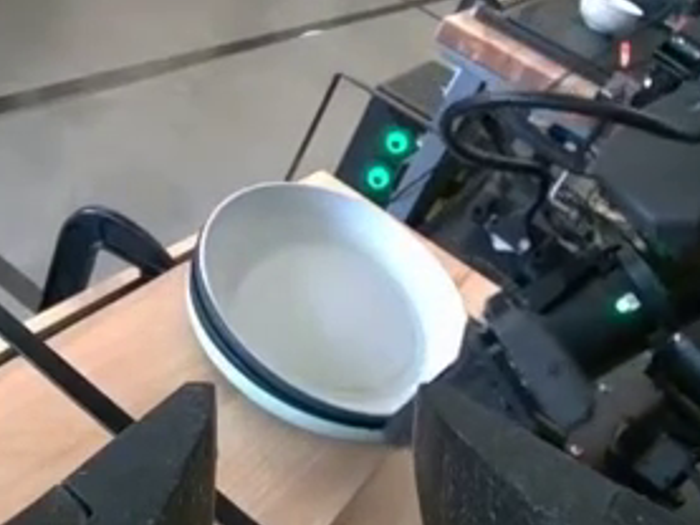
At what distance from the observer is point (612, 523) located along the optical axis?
71 millimetres

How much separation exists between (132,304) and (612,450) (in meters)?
0.388

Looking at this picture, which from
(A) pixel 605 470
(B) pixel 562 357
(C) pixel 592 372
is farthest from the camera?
(A) pixel 605 470

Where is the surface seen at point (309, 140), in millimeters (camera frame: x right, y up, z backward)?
(-154, 443, -2981)

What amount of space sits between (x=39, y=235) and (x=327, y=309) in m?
1.670

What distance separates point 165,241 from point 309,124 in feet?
3.843

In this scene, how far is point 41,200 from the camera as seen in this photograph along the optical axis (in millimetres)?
2157

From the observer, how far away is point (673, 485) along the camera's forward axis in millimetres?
641

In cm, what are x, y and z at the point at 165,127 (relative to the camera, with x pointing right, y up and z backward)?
(-63.5, 46.3, -275.9)

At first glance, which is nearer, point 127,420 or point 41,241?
point 127,420

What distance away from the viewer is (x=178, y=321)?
0.538 m

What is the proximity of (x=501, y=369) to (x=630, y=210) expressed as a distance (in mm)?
96

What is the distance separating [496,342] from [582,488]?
335 millimetres

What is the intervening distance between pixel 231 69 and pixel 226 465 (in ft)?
10.088

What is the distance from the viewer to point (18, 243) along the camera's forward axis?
6.494ft

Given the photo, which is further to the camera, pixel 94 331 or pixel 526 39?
pixel 526 39

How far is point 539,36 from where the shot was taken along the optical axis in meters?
1.844

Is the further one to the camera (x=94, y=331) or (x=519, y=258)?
(x=94, y=331)

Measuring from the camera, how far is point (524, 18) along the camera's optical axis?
1.933 m

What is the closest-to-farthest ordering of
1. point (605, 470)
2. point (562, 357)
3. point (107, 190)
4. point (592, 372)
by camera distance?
1. point (562, 357)
2. point (592, 372)
3. point (605, 470)
4. point (107, 190)

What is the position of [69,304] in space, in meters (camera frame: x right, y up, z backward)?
(-0.199, -0.029, -0.560)

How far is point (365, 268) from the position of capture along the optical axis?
1.945ft

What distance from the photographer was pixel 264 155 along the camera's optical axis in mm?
2894
